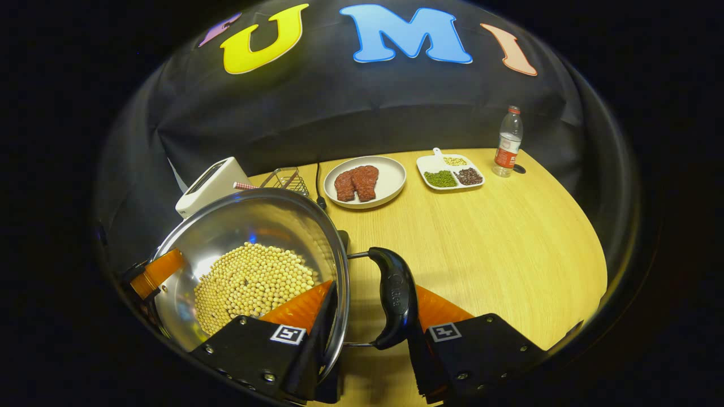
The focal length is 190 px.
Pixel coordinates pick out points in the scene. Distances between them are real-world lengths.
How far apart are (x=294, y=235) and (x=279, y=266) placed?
0.151 feet

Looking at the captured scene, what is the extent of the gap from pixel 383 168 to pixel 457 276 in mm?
360

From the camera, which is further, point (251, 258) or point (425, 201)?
point (425, 201)

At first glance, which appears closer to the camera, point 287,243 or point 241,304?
point 241,304

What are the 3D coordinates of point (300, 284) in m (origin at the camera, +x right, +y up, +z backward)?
(-0.065, -0.090, -0.164)

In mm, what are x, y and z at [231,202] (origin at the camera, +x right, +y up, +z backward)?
(-173, 9, -192)

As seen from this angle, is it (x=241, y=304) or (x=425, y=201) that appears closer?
(x=241, y=304)

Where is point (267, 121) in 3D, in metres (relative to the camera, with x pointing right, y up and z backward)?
(-0.292, 0.300, -0.437)

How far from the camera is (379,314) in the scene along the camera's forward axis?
222 millimetres

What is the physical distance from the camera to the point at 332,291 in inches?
4.22

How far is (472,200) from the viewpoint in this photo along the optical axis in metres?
0.351

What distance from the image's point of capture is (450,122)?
449mm

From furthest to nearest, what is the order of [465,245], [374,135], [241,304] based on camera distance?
[374,135] > [465,245] > [241,304]

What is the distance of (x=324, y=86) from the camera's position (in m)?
0.383

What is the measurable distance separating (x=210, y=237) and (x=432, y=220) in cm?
38.6

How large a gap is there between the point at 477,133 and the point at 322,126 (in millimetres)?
501

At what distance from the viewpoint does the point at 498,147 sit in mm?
356

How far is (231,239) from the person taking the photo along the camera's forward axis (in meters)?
0.203

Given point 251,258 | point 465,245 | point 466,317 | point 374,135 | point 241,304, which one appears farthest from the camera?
point 374,135

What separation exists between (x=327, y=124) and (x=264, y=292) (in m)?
0.501

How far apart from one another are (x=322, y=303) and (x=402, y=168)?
40.6 cm

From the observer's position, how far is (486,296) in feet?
0.648

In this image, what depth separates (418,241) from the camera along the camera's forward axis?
309mm
